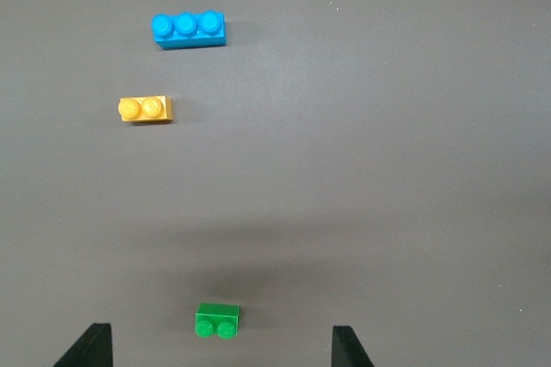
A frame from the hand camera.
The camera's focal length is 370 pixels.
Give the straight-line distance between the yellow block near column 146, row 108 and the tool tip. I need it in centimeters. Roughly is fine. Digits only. 40
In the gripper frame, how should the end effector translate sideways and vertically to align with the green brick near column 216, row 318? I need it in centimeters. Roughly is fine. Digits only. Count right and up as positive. -4, -16
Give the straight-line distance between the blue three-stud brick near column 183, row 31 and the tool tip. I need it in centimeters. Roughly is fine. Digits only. 42
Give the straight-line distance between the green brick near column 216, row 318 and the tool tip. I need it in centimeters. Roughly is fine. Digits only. 40
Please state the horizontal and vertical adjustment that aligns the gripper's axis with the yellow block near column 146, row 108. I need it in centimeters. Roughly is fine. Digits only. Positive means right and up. -13, 14
